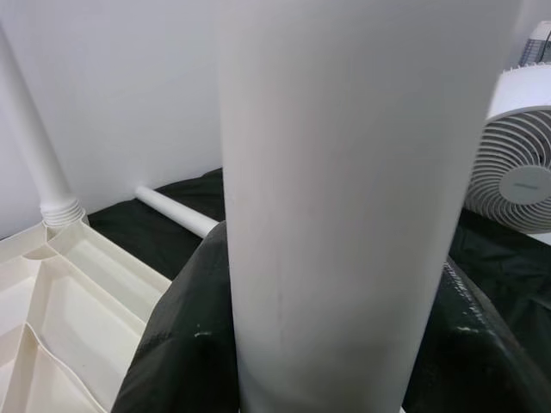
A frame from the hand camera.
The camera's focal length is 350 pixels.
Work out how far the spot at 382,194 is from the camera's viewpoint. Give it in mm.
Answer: Around 52 mm.
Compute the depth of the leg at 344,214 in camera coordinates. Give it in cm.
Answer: The depth is 5.3 cm.
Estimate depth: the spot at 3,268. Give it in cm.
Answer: The camera is 41.3 cm from the spot at 3,268.
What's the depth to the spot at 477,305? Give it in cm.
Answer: It's 6.2 cm away.
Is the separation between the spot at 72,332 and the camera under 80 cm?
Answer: Yes.
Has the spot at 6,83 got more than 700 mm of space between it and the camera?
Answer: No.
